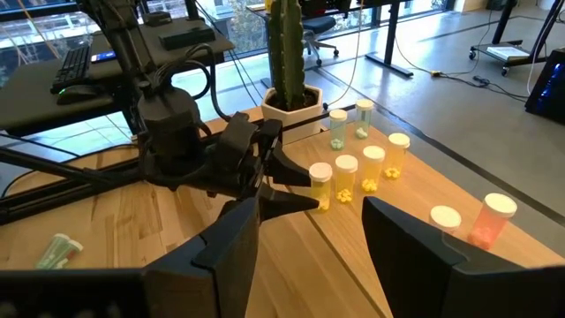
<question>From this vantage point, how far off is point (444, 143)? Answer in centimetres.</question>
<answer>202.8 centimetres.</answer>
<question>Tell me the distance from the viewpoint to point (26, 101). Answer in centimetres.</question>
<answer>88.7 centimetres.</answer>
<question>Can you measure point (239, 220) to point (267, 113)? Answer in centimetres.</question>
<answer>54.9 centimetres.</answer>
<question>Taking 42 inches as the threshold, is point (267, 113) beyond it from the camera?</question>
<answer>No.</answer>
